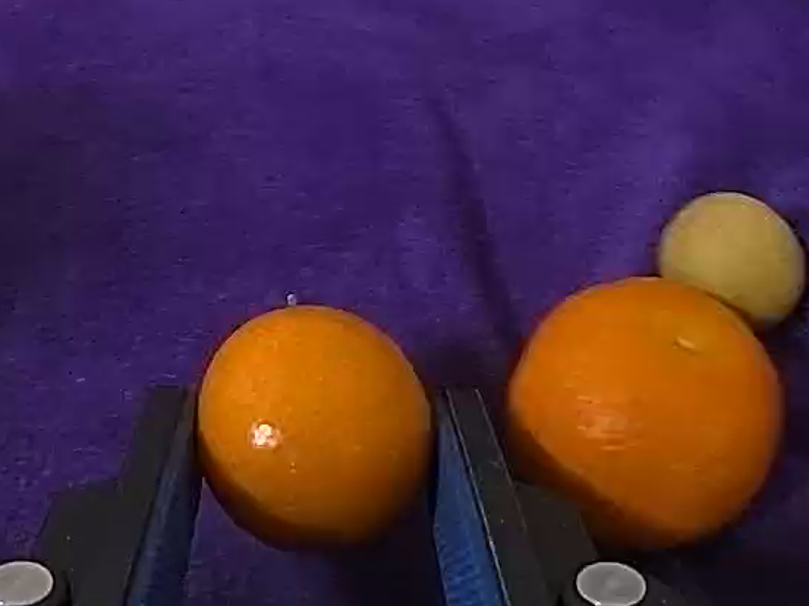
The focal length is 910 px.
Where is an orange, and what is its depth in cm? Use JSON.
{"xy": [315, 428], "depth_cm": 10.4}
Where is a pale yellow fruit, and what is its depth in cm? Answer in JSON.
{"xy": [732, 256], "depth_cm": 13.4}
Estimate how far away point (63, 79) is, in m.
0.210
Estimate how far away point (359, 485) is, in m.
0.103
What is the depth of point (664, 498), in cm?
10.7
